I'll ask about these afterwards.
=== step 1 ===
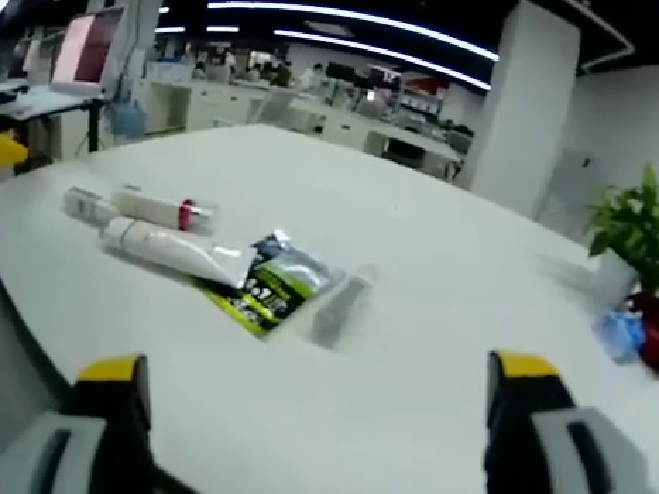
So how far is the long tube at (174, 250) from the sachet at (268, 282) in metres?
0.110 m.
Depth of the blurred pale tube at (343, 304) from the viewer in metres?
0.284 m.
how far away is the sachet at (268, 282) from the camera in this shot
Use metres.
0.318 m.
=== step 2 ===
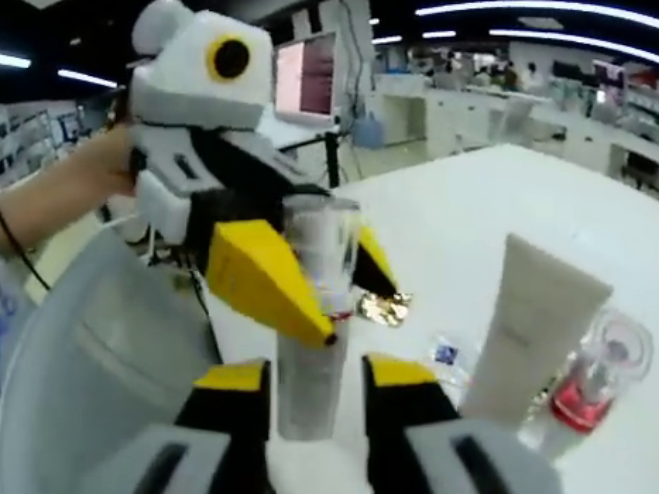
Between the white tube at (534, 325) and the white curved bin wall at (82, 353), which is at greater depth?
The white curved bin wall.
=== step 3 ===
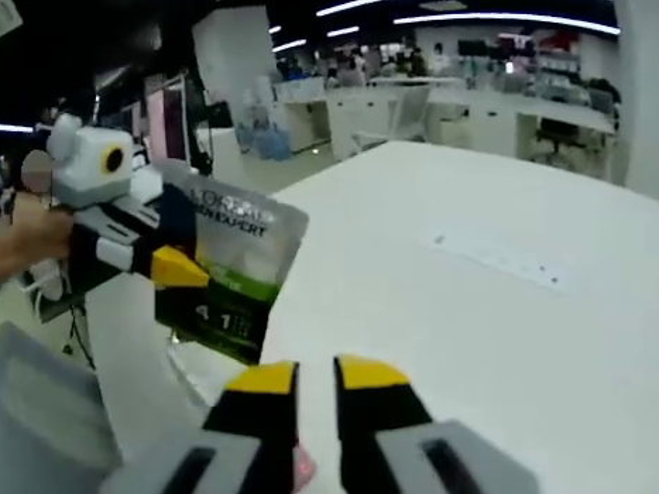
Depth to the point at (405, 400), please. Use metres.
0.082 m.
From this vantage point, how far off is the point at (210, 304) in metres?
0.230 m.
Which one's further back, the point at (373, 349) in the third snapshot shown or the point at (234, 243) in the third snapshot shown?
The point at (373, 349) in the third snapshot shown.
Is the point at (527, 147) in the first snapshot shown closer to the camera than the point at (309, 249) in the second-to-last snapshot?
No.
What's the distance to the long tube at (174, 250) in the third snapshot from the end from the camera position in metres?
0.288 m.
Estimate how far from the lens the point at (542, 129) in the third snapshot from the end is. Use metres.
2.040 m.
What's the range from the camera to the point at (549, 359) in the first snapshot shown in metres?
0.307 m.
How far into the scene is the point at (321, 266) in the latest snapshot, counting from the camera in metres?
0.506 m.
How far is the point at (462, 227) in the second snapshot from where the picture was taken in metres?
0.487 m.
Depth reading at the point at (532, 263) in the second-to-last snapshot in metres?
0.113 m.
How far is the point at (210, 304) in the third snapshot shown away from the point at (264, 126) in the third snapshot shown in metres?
4.046 m.
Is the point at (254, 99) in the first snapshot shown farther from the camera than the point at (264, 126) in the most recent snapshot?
No.
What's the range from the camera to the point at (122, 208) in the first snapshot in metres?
0.340 m.
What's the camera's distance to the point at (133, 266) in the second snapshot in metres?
0.264 m.
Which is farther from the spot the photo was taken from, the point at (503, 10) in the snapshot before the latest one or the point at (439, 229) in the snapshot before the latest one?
The point at (503, 10) in the snapshot before the latest one.
